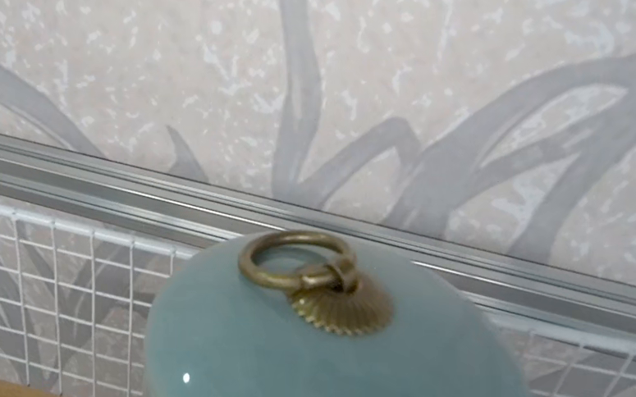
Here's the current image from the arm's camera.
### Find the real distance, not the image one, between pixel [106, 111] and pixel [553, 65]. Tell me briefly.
The Euclidean distance from pixel [106, 111] to pixel [553, 65] measures 28.3 centimetres.

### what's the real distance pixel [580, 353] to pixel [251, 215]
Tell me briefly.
The Euclidean distance from pixel [580, 353] to pixel [251, 215] measures 24.4 centimetres.

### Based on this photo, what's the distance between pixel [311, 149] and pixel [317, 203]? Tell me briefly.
The direct distance between pixel [311, 149] and pixel [317, 203] works out to 3.7 centimetres.

